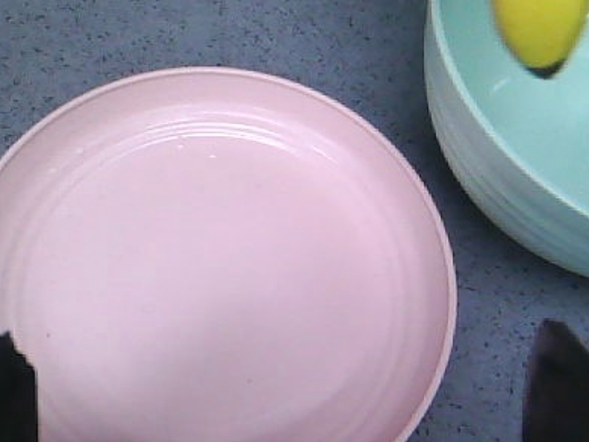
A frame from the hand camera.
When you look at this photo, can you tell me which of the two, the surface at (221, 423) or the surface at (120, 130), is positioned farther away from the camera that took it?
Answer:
That would be the surface at (120, 130).
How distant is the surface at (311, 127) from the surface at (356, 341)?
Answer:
I'd say 100 millimeters.
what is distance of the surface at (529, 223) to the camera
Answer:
273 millimeters from the camera.
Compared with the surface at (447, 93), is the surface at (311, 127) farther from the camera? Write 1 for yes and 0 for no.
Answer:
1
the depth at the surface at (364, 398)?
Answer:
Roughly 294 millimeters.
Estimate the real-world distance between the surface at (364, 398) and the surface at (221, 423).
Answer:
The distance is about 57 millimeters.
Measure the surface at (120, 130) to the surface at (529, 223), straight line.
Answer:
About 179 millimeters, straight-line.
